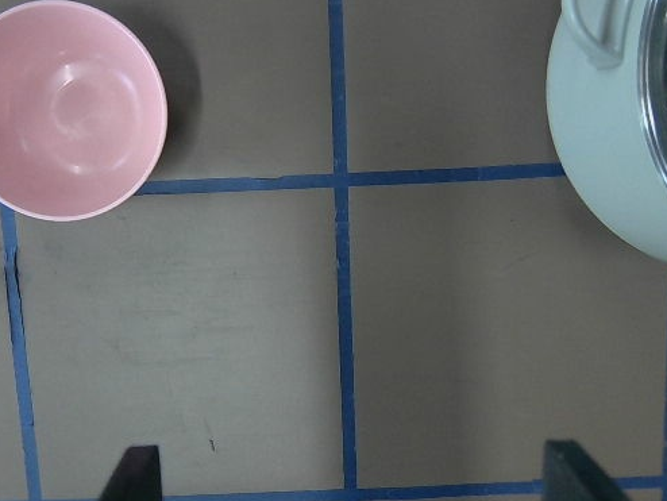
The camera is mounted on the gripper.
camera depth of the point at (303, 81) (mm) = 431
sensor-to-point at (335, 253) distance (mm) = 451
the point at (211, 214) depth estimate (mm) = 443
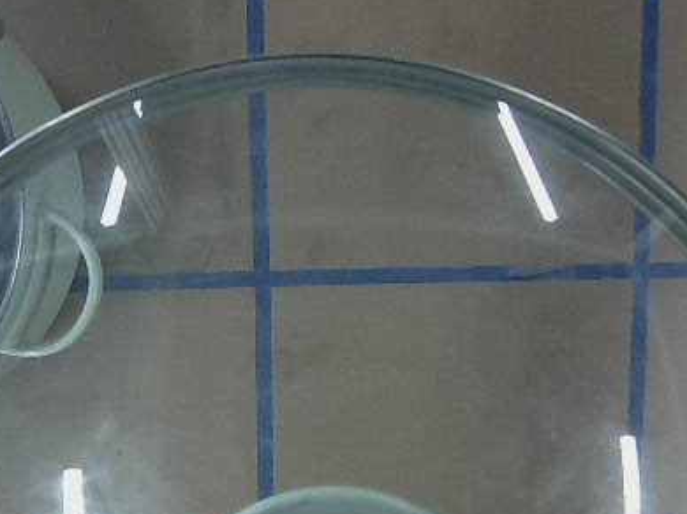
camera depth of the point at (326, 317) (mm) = 507
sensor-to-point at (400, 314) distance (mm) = 512
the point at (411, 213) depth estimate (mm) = 496
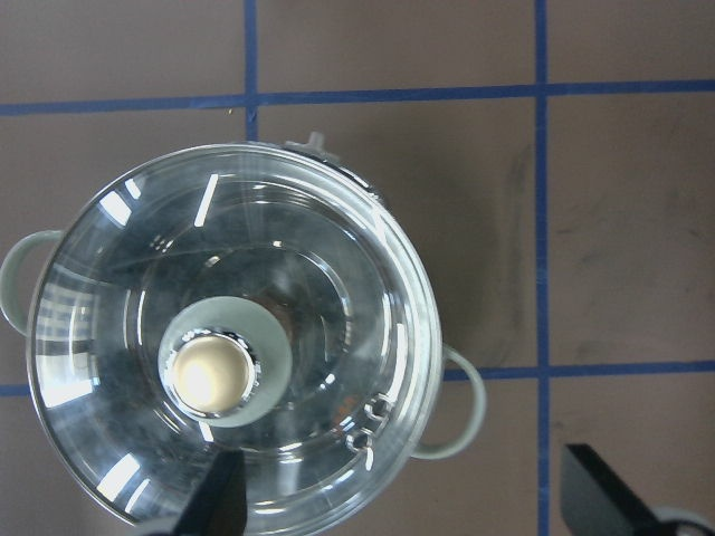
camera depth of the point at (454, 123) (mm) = 434
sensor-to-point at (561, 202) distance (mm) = 436
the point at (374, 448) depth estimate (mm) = 318
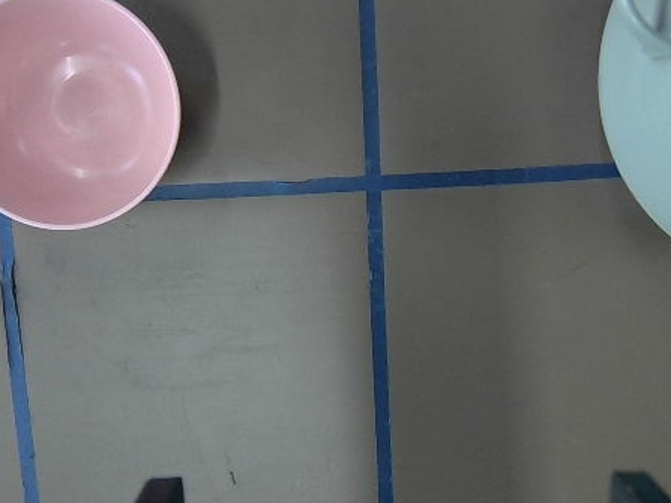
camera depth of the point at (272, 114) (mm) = 439
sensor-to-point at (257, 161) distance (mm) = 443
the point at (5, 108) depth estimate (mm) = 424
